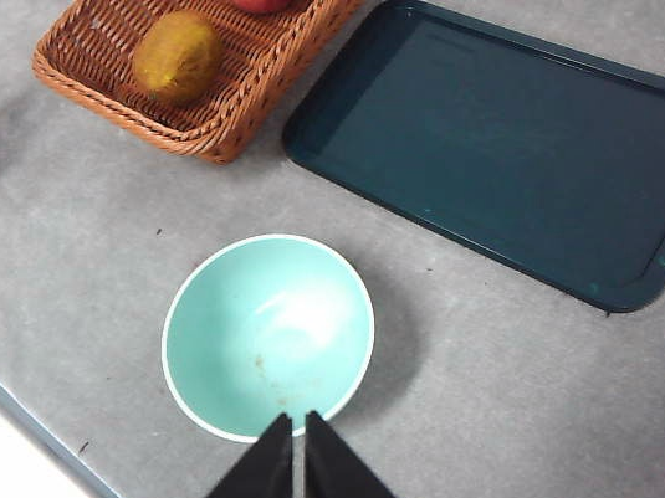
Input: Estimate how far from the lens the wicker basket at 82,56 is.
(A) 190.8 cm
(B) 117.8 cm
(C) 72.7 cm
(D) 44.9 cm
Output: D
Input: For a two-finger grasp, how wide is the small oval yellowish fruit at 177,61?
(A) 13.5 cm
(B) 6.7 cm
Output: B
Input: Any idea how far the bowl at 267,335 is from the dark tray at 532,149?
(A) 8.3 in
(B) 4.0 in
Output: A
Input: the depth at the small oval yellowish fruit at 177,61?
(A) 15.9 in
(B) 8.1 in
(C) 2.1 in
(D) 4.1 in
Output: A
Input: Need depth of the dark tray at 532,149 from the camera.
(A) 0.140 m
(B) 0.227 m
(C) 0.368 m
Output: C
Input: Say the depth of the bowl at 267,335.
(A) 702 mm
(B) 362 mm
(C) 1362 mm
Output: B
